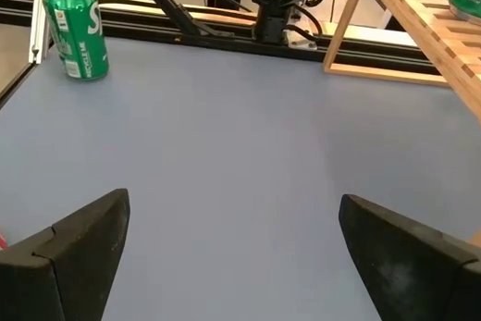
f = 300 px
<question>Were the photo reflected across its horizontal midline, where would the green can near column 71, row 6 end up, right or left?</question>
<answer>Left.</answer>
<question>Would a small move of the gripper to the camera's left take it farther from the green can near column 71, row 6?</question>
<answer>No.</answer>
